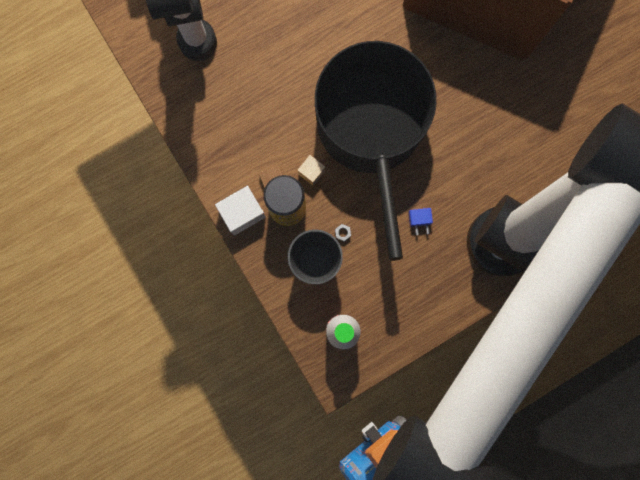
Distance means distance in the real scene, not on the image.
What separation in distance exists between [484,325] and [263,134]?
0.881 m

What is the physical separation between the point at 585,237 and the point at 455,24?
0.626 metres

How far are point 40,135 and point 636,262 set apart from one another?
1672mm

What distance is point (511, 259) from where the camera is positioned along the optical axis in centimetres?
100.8

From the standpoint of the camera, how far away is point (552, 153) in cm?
114.5

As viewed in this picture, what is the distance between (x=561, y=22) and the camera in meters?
1.174

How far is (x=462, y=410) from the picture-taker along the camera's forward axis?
0.683 m

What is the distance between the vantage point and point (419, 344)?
43.48 inches

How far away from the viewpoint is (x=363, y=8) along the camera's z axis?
3.866 ft

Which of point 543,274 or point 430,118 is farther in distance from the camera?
point 430,118

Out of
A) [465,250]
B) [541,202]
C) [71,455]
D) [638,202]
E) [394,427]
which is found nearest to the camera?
[638,202]

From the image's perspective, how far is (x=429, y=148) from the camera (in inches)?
45.12

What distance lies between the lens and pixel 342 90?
1155 millimetres

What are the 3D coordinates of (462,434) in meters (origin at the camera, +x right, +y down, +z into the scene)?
(0.152, 0.208, 0.679)

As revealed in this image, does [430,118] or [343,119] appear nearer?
[430,118]

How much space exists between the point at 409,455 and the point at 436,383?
3.412 ft

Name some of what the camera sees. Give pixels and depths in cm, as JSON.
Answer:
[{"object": "box", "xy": [240, 210], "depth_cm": 108.3}, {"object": "can", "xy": [285, 200], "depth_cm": 101.1}]

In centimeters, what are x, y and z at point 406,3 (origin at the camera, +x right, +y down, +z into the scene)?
(15.7, -43.0, 115.7)
